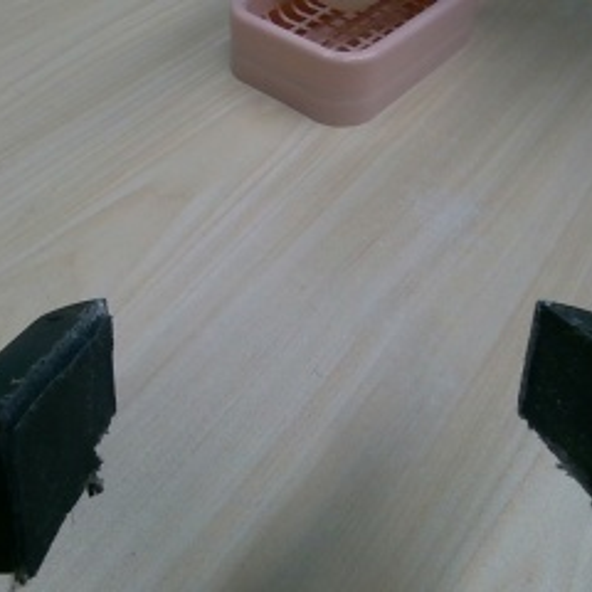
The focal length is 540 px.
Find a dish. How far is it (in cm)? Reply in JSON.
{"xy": [353, 55], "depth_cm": 22.9}
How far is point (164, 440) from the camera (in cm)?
16.7
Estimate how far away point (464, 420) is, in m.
0.171
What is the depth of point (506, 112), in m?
0.259
